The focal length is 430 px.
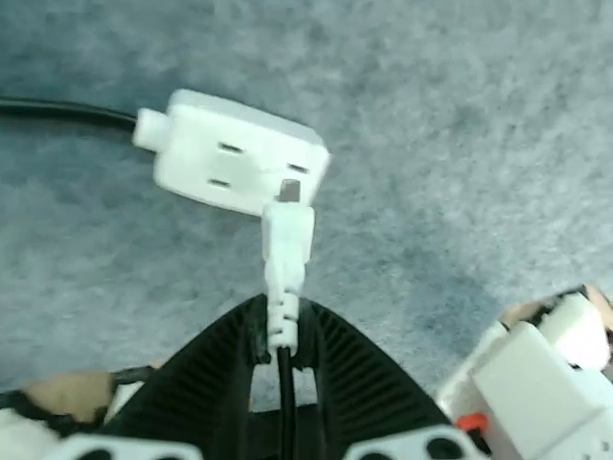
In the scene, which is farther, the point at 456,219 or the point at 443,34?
the point at 456,219

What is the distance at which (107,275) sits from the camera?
16.0 cm

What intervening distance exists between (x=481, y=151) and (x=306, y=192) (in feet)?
0.252

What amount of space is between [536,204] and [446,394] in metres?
0.112

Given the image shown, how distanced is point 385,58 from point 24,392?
0.195 metres

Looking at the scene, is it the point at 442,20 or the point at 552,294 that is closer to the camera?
the point at 442,20

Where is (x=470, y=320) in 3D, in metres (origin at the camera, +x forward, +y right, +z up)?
(0.221, 0.078, -0.046)

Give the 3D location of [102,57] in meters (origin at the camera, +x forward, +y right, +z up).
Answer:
(0.122, -0.061, 0.049)

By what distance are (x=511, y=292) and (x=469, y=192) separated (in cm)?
7.0

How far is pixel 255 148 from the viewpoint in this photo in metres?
0.127

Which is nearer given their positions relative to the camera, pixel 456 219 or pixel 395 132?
pixel 395 132

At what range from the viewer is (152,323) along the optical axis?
17.6 cm

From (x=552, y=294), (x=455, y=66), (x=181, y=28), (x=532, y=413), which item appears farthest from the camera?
(x=552, y=294)

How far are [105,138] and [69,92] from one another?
0.016 meters

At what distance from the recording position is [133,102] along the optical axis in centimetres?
13.0

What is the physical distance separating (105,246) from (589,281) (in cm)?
22.8

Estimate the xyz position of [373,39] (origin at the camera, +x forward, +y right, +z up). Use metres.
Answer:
(0.135, 0.017, 0.059)

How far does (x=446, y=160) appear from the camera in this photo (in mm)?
166

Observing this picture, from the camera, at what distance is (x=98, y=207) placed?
0.146 meters

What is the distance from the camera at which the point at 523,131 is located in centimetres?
16.6

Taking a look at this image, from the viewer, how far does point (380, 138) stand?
15.4cm

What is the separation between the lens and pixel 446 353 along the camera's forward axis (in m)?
0.231

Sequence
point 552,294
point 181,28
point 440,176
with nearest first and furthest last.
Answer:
1. point 181,28
2. point 440,176
3. point 552,294
